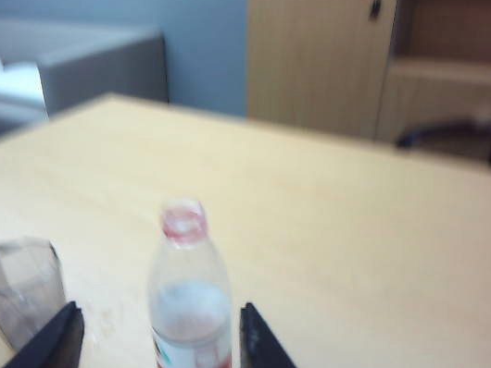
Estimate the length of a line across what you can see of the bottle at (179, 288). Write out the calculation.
Physical size ≈ 6.1 cm
Opposite edges: (148, 289), (229, 287)
Apparent size = √((229 - 148)² + (289 - 287)²) = 81 px
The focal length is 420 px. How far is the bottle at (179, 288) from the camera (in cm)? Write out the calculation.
Depth = focal length · physical size / apparent size = 420 · 6.1 / 81 = 31.6 cm
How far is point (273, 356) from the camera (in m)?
0.085
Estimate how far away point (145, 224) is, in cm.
66.9
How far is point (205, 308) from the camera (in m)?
0.301
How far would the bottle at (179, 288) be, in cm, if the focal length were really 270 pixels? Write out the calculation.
Depth = focal length · physical size / apparent size = 270 · 6.1 / 81 = 20.3 cm
